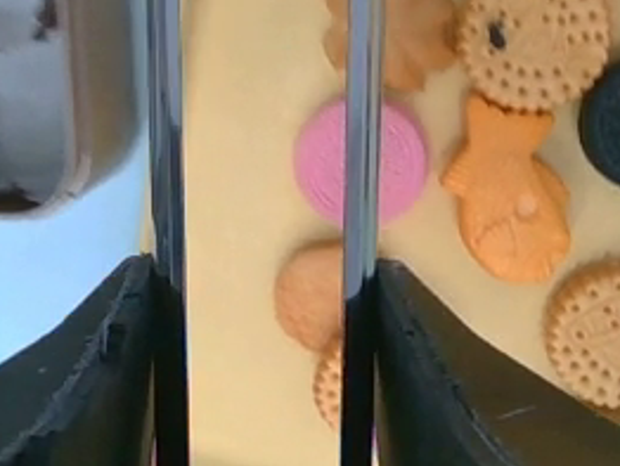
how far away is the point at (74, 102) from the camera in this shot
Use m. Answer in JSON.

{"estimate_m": 0.263}

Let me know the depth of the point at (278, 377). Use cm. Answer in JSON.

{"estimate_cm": 33.7}

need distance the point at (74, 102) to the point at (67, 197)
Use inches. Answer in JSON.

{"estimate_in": 1.1}

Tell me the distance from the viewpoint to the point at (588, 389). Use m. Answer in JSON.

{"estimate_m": 0.316}

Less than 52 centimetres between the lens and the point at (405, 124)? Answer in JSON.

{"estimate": true}

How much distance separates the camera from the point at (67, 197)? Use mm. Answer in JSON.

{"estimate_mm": 273}

